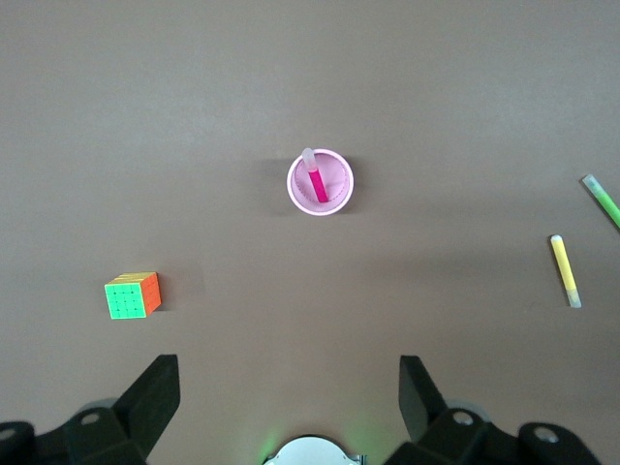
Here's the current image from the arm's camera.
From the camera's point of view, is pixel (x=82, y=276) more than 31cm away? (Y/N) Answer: Y.
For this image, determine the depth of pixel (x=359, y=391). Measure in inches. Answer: The camera is 26.7in from pixel (x=359, y=391).
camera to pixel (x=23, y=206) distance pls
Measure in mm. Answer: That's 629mm.
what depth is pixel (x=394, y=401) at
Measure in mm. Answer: It's roughly 679mm from the lens.
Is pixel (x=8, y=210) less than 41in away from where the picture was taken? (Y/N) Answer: Y.
